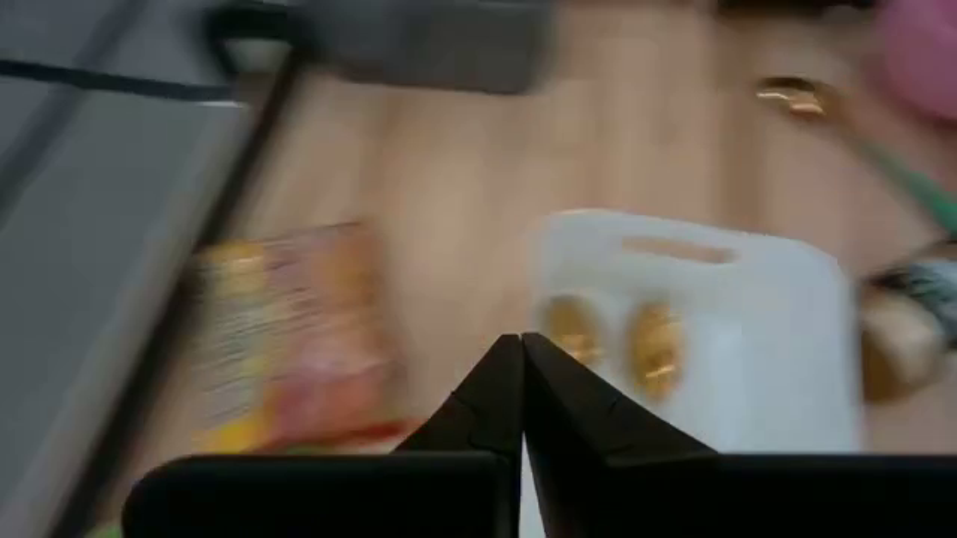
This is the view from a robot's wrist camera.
Operator: Turned upside down by a half turn, would the image show the white tray seen at 766,398 in its right half?
Robot: No.
Operator: Rotate this image 180 degrees: would the spoon seen at 805,97 then appear higher than the green handle seen at 935,201?
Robot: No.
Operator: With y measured upward from the image's bottom edge, which of the green handle seen at 935,201 or the spoon seen at 805,97 comes first when sorting by y ascending?
Robot: The green handle.
